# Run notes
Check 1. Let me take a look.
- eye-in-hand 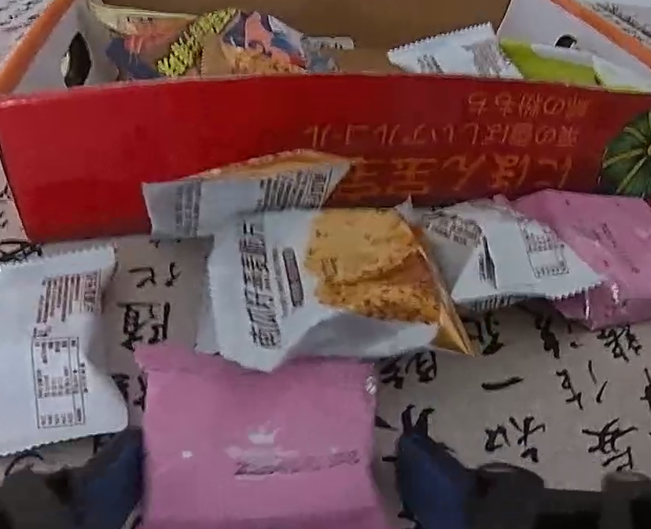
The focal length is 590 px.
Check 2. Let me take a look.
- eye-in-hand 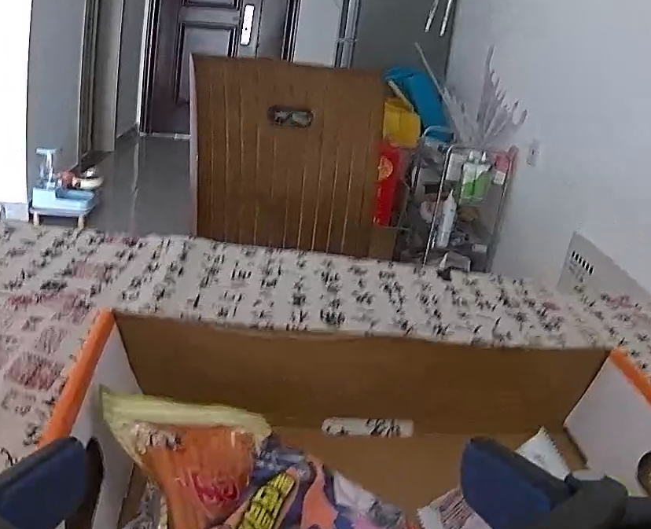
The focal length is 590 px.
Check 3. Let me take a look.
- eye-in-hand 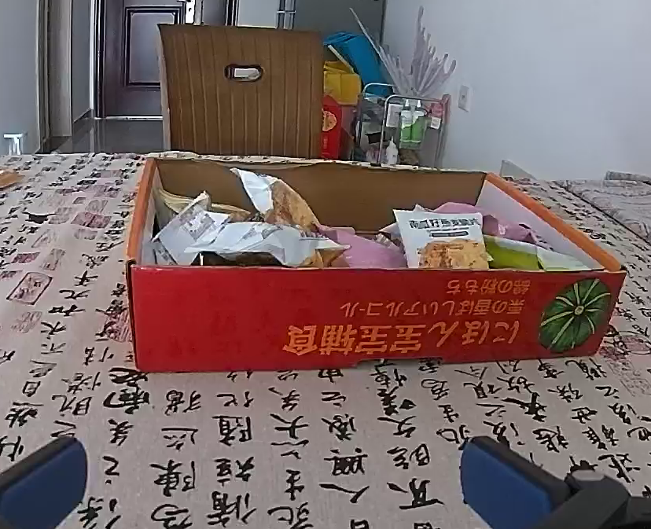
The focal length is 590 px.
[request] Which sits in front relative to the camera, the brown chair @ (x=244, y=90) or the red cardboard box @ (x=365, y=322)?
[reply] red cardboard box
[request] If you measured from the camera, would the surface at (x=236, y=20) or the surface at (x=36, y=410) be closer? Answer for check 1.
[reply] surface at (x=36, y=410)
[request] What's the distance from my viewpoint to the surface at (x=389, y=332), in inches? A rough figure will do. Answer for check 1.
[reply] 6
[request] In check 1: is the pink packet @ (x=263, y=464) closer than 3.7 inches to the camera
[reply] no
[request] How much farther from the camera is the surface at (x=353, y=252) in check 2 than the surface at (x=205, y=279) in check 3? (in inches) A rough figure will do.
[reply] 36
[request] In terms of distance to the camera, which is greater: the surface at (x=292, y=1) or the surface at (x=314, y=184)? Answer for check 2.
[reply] surface at (x=292, y=1)
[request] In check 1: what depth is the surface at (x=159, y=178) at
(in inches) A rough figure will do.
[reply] 9
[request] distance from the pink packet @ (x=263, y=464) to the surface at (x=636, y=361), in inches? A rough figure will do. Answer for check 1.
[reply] 6
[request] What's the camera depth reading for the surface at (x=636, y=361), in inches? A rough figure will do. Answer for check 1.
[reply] 8
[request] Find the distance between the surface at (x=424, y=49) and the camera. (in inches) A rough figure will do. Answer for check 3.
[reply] 97
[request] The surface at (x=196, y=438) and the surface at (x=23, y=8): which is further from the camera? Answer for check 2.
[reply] surface at (x=23, y=8)
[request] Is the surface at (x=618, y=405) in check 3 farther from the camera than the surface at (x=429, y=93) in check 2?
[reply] no
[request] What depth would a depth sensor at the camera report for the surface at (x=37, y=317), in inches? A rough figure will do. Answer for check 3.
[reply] 14
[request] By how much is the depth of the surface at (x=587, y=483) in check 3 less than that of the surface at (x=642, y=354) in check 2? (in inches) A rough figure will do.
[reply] 17
